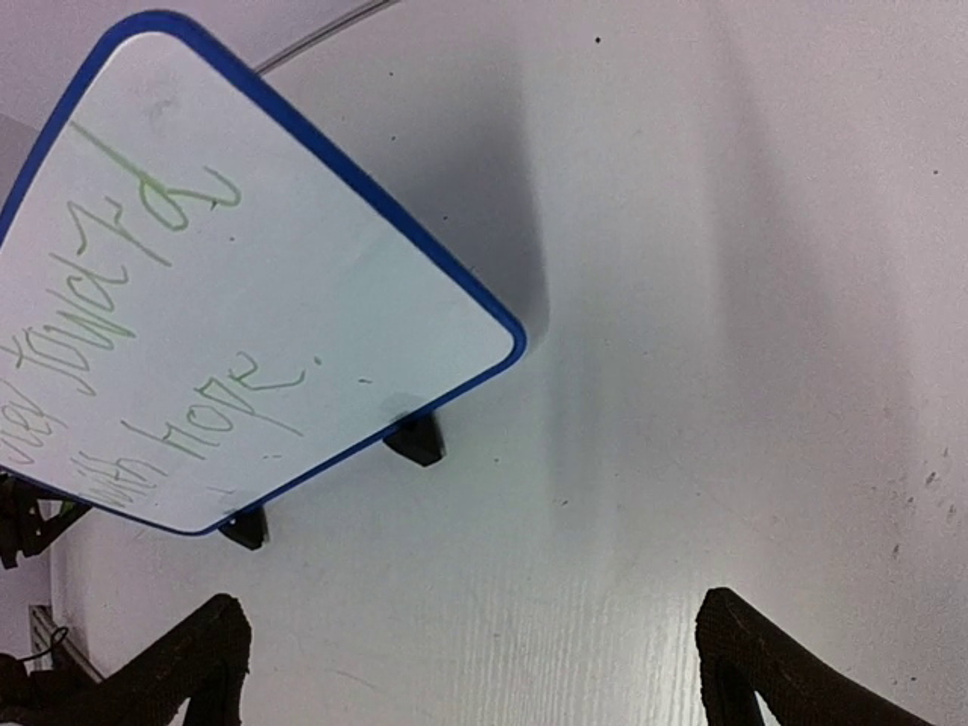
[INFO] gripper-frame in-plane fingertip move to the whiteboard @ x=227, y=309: Left: 92 mm and up: 27 mm.
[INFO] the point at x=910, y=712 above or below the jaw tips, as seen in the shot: Below.
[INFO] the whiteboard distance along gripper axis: 106 mm.
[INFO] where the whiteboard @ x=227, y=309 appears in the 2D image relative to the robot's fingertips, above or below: Above.
